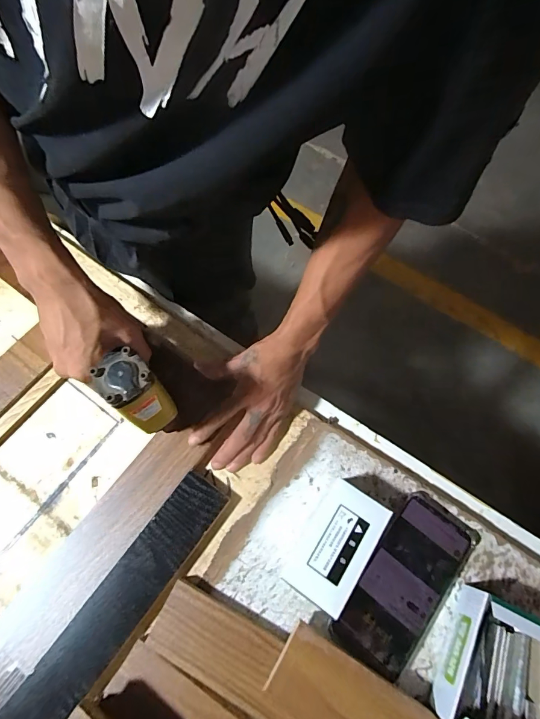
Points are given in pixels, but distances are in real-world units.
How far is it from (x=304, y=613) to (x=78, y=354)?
1.100ft

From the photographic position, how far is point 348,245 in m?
0.376

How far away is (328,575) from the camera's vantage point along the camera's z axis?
348 millimetres

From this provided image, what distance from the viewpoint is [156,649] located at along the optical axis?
35.9 cm

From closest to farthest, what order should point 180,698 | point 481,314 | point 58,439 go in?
point 180,698
point 58,439
point 481,314

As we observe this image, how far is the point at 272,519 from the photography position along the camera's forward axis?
0.416 metres

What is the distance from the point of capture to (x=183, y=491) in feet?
1.362

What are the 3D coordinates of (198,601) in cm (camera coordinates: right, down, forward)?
(-7.1, 23.9, 37.2)

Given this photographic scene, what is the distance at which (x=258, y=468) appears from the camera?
439 millimetres

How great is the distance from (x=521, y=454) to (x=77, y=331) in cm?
138.3

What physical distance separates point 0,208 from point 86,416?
0.251 m

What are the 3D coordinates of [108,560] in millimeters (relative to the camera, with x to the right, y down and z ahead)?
(-166, 208, 388)

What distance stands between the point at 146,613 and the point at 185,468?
141 millimetres

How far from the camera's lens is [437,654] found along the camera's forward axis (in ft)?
1.200

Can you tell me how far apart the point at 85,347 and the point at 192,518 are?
21.2 centimetres

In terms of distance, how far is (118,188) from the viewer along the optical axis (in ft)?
0.996

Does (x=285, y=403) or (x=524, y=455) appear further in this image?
(x=524, y=455)

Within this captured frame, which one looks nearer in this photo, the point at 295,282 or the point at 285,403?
the point at 285,403

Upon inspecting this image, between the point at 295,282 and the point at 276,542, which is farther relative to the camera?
the point at 295,282

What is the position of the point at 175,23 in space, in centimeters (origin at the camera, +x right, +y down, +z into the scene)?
(-4.4, -15.5, 17.4)

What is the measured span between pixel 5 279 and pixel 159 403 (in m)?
0.370

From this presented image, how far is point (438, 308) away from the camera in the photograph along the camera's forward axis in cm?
147.1

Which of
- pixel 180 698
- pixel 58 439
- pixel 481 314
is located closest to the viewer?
pixel 180 698
